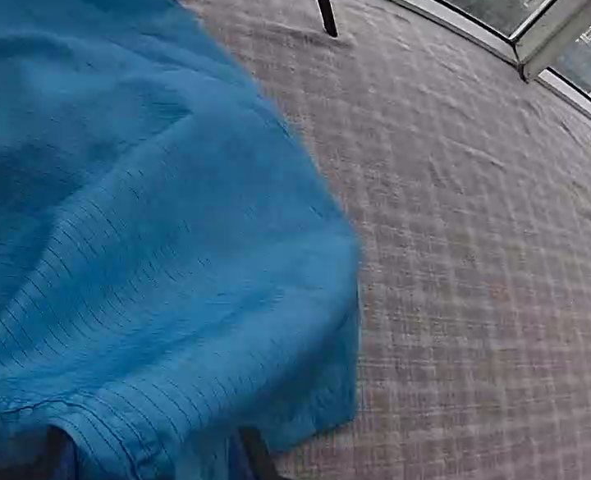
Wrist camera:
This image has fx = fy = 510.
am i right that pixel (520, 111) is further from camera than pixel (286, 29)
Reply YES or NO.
YES
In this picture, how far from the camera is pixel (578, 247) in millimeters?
641
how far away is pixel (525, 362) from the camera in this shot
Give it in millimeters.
476
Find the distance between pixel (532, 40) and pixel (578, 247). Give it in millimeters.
355
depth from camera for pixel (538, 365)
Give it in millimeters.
485
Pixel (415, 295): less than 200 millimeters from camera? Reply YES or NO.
NO
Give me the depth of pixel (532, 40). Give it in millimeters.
753
